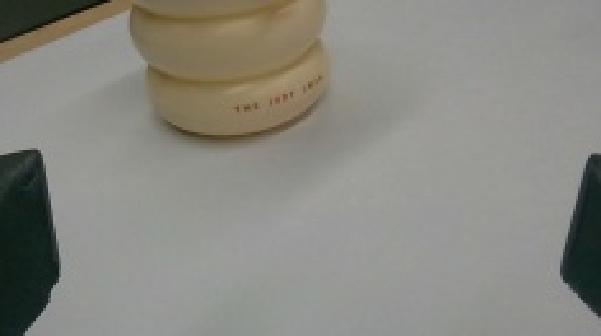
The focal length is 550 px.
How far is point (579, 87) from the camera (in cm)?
29.6
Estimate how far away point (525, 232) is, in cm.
21.6
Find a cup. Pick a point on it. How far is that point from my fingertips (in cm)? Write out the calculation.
Where the fingertips would meet: pixel (319, 208), depth ≈ 11.2 cm
Cup: pixel (227, 14), depth ≈ 24.8 cm
Ahead = object depth - fingertip depth = 24.8 - 11.2 = 13.6 cm
Right of the fingertips ≈ -2.9 cm
Down from the fingertips ≈ -8.5 cm
Distance = sqrt(ahead^2 + right^2 + down^2) = sqrt(13.6^2 + (-2.9)^2 + (-8.5)^2) = 16.3 cm
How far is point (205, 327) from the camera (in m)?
0.196
